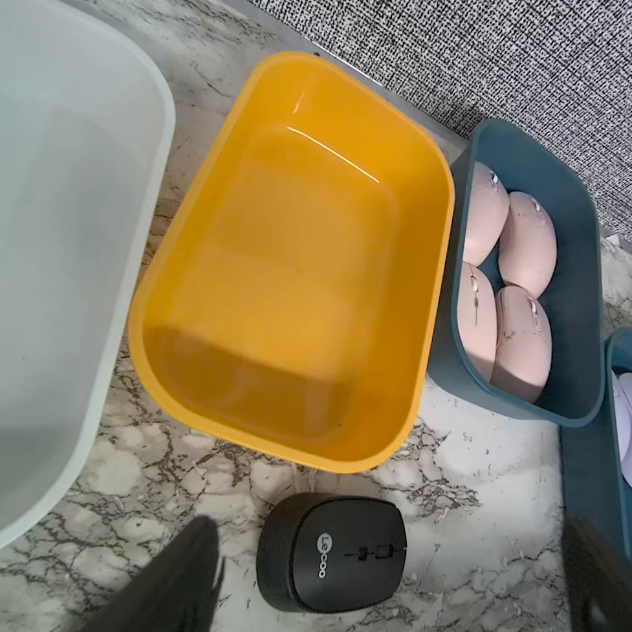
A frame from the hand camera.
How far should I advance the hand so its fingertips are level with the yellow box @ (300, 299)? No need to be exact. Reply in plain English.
Around 21 cm to go.
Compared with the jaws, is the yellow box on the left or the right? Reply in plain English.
Pretty sure it's left.
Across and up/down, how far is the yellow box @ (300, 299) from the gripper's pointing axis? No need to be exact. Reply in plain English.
It's 6 cm left and 6 cm down in the gripper's frame.
